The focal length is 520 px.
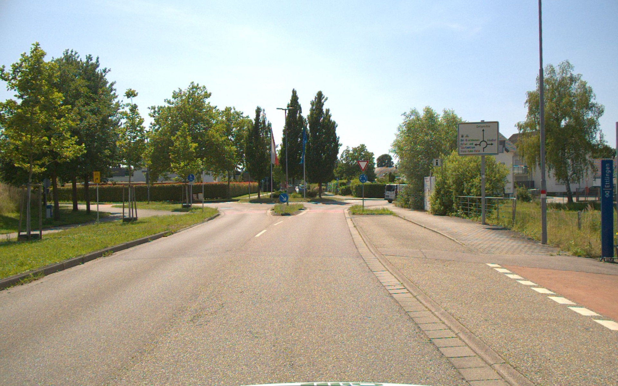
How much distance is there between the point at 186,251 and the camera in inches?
525

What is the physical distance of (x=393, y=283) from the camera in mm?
8742

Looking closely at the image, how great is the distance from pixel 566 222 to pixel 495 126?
4.72 metres

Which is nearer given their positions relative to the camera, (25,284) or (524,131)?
(25,284)

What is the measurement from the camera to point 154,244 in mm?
15767

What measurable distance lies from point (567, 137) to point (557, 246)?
4145 centimetres

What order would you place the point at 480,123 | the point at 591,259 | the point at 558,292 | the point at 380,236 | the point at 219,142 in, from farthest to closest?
1. the point at 219,142
2. the point at 480,123
3. the point at 380,236
4. the point at 591,259
5. the point at 558,292

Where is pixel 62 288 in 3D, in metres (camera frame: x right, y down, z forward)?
(-4.21, 1.58, 8.71)

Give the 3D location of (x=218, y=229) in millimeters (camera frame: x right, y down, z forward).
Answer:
(-4036, 1592, 21868)

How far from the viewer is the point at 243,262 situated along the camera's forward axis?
10.9 m

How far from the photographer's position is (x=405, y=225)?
22.2 meters

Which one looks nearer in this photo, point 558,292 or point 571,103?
point 558,292

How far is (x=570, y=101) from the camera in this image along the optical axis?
52953mm

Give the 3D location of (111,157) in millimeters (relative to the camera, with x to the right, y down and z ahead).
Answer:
(-15061, -2311, 38564)

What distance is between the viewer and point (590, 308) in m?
7.13

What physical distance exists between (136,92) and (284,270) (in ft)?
82.1

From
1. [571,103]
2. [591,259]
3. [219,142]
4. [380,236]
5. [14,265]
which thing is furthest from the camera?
[219,142]

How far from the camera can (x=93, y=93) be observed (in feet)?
130

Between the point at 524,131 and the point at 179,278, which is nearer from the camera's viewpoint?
the point at 179,278

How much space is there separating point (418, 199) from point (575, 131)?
1021 inches

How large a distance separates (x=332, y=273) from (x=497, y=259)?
455 cm

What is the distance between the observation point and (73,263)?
11140 mm

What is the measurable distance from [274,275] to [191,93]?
62.6 metres
